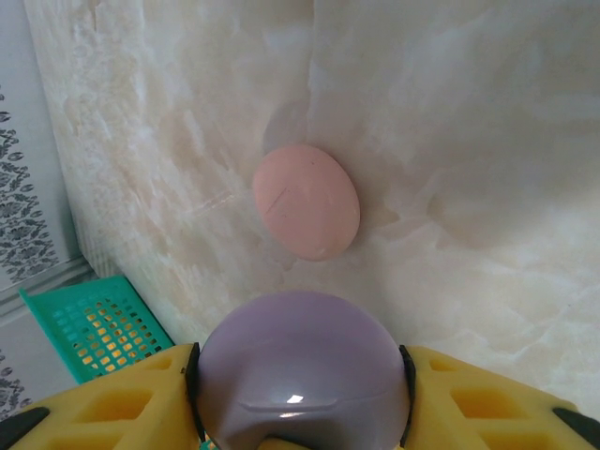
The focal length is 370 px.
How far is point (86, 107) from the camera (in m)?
0.31
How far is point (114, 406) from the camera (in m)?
0.07
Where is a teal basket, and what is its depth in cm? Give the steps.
Position in the image: (95, 323)
Edges: (54, 346), (137, 293)
Apparent size = √((137 - 54)² + (346 - 293)²) = 98 px
True size ≈ 10.9 cm
Depth = focal length × true size / apparent size = 370 × 10.9 / 98 = 41.2 cm
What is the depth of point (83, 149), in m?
0.36
